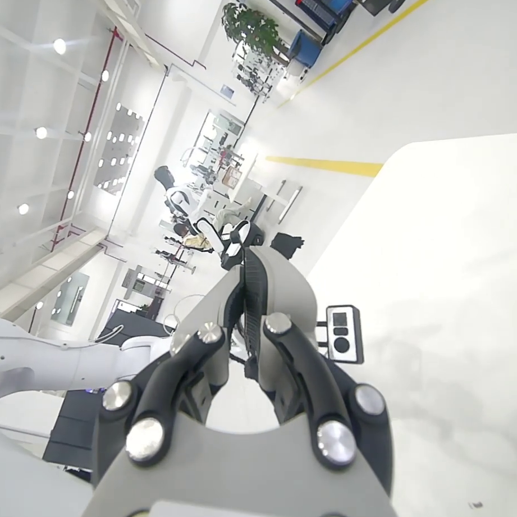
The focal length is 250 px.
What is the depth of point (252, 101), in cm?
657.9
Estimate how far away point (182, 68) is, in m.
6.44
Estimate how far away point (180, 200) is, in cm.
284.9
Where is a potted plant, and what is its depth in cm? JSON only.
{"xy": [247, 26], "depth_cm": 452.4}
